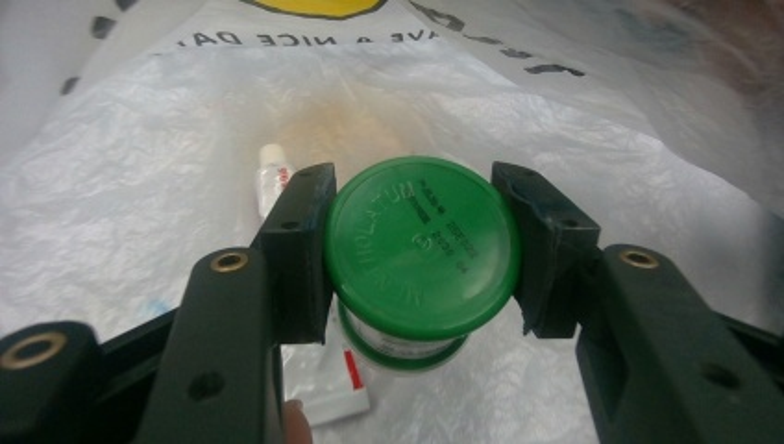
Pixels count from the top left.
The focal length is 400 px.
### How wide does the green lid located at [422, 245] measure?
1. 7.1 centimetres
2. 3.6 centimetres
2

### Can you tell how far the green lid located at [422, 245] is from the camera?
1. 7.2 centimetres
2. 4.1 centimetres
1

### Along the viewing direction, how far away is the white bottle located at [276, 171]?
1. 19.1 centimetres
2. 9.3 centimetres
1

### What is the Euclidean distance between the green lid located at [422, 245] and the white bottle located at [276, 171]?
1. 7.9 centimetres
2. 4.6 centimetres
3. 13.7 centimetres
3

